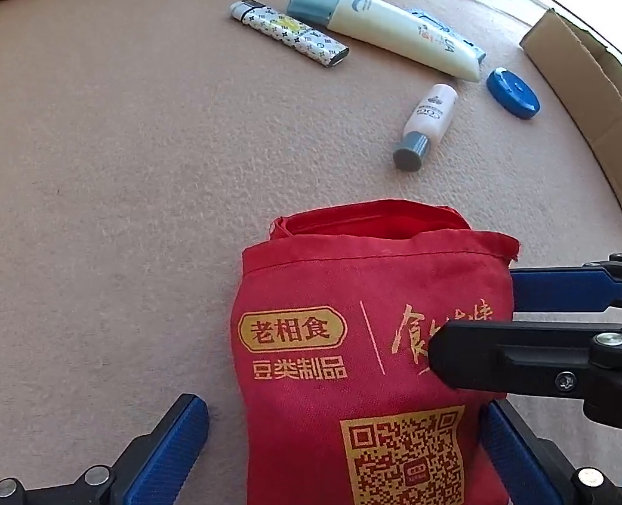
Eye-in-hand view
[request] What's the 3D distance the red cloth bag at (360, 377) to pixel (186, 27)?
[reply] approx 8.7 inches
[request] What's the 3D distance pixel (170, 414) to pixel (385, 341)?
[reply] approx 2.6 inches
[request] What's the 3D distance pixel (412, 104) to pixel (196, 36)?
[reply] approx 5.4 inches
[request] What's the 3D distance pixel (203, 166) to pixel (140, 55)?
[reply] approx 3.7 inches
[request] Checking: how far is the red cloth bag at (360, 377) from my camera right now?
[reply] Maybe 3.5 inches.
